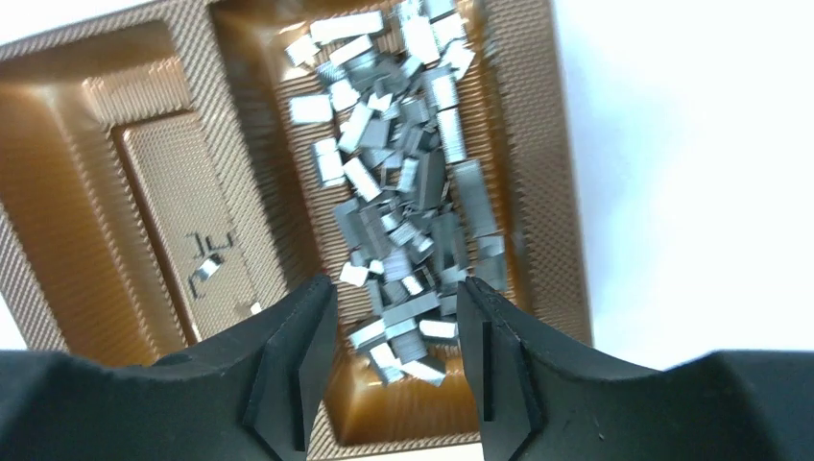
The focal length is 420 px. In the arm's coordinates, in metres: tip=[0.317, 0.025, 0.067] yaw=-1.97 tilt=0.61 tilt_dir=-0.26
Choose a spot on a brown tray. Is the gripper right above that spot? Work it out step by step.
Brown tray: at (156, 170)
Spot straight below the gripper: (407, 237)
Offset right in the picture ~ -0.129 m
Offset up in the picture ~ 0.030 m
Picture right, in the arm's axes = (cos(yaw), sin(yaw)) = (cos(-1.97), sin(-1.97)) = (-0.389, -0.921)
Picture up, in the arm's axes = (-sin(yaw), cos(yaw)) = (0.921, -0.389)
Move = offset right * picture right + offset up * picture up = -0.129 * (-0.389, -0.921) + 0.030 * (0.921, -0.389) = (0.078, 0.107) m
Goal = tip + move = (0.317, 0.025) + (0.078, 0.107) = (0.395, 0.132) m
Length of the move = sqrt(0.078**2 + 0.107**2) = 0.132 m
Lined up (within 0.02 m)? 0.132 >= 0.02, so no
